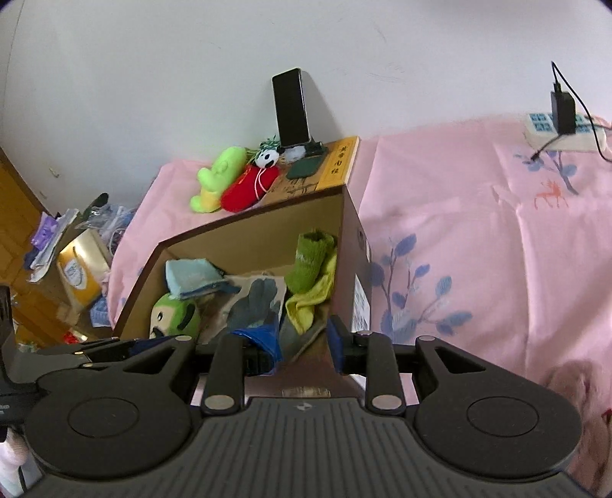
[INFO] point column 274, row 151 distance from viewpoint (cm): 58
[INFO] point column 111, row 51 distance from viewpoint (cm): 52
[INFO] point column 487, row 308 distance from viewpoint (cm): 25
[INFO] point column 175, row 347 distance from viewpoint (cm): 8
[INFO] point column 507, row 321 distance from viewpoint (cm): 23
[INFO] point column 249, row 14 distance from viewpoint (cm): 42
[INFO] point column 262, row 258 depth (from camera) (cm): 42
